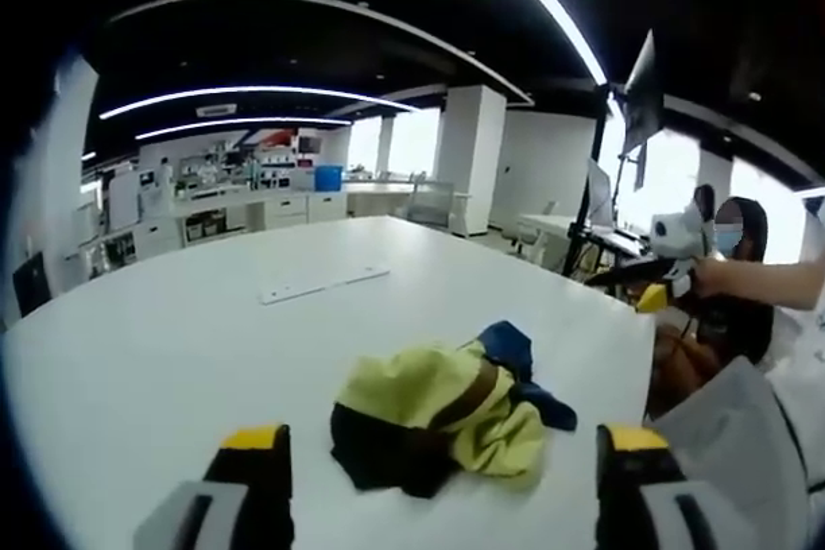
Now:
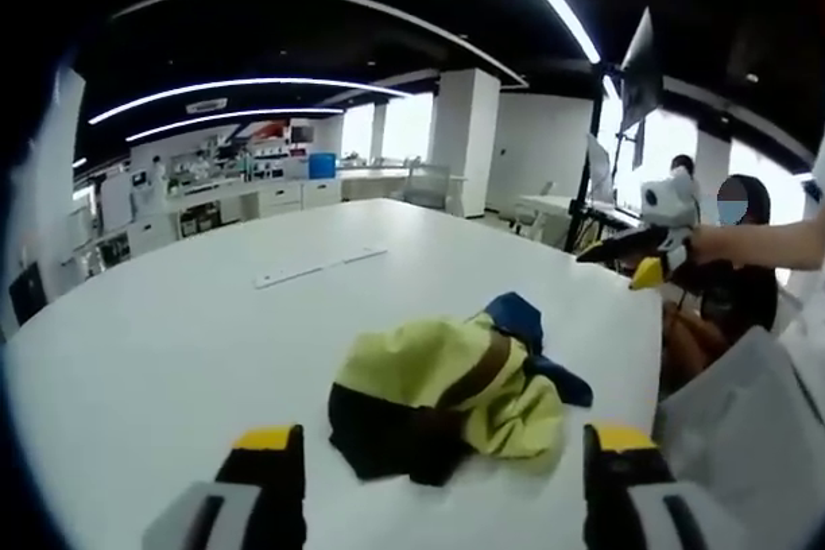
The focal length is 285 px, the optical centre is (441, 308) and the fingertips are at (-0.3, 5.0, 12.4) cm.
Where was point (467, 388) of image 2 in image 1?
[456, 412]
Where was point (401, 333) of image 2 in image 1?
[397, 360]
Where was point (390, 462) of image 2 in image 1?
[385, 475]
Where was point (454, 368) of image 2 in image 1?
[446, 393]
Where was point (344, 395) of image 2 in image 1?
[345, 414]
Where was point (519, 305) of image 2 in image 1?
[511, 334]
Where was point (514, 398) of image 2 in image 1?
[499, 421]
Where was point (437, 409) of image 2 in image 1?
[429, 429]
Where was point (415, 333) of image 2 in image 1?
[411, 360]
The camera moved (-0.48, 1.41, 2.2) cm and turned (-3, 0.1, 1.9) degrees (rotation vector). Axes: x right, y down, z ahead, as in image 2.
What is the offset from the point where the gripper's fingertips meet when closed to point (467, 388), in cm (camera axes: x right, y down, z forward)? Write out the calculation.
In image 1: (456, 412)
Lens distortion: small
Corrected for the turn = (456, 412) rotated by (3, -0.1, -1.9) degrees = (458, 395)
Disparity in x = 458 - 467 = -9 px, too small to triangulate
Depth: about 21.7 cm
Right of the camera: about 2.0 cm
Down from the camera: about 6.3 cm
Offset = (right, down, depth) - fingertips = (2.0, 6.3, 21.7) - (-0.3, 5.0, 12.4) = (2.3, 1.3, 9.3) cm
Would the fingertips close on that exact spot? no
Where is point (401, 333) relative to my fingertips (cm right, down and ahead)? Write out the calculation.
In image 1: (397, 360)
Lens distortion: too large to triangulate
Depth: about 24.4 cm
Right of the camera = (x - centre x) * depth / focal length = (401 - 441) * 24.4 / 285 = -3.4 cm
Down from the camera = (y - centre y) * depth / focal length = (333 - 308) * 24.4 / 285 = 2.1 cm
Offset = (right, down, depth) - fingertips = (-3.4, 2.1, 24.4) - (-0.3, 5.0, 12.4) = (-3.1, -2.9, 12.0) cm
Would the fingertips close on that exact spot? no
